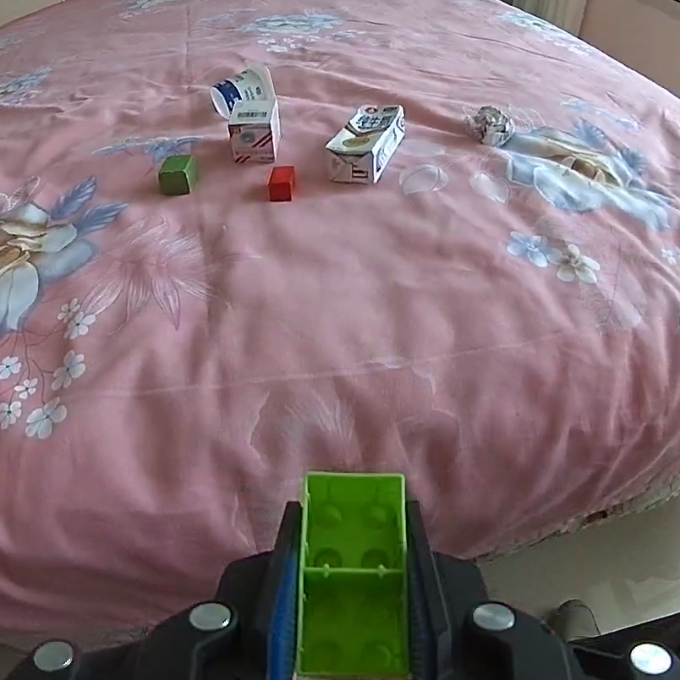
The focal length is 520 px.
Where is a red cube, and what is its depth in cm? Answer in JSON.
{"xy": [282, 183], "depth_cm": 42.6}
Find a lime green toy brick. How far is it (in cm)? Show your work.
Pixel: (353, 575)
Opposite edges: (298, 574), (406, 576)
Apparent span = sqrt((406 - 298)^2 + (576 - 574)^2) = 108 px
Actual span ≈ 2.1 cm
Depth = focal length * actual span / apparent span = 520 * 2.1 / 108 = 10.1 cm
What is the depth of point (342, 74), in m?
0.630
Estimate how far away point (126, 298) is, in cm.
34.8
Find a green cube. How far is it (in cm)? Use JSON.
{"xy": [176, 173], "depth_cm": 43.4}
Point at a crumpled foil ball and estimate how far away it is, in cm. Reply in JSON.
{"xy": [489, 124], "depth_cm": 49.1}
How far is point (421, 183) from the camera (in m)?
0.450
